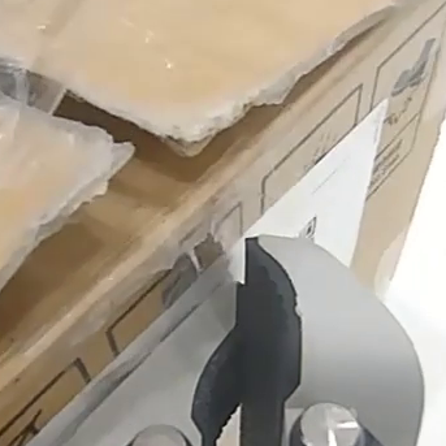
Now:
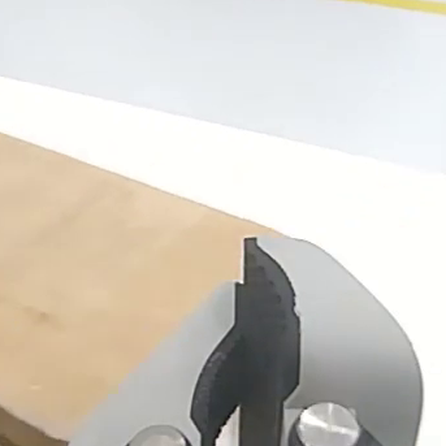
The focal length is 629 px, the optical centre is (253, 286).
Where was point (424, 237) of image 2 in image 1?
out of view
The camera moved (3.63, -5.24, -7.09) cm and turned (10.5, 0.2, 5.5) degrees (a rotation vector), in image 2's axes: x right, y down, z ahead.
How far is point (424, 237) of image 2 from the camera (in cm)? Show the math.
Match in image 1: out of view, so can't triangulate
Depth by eye ≈ 46.4 cm
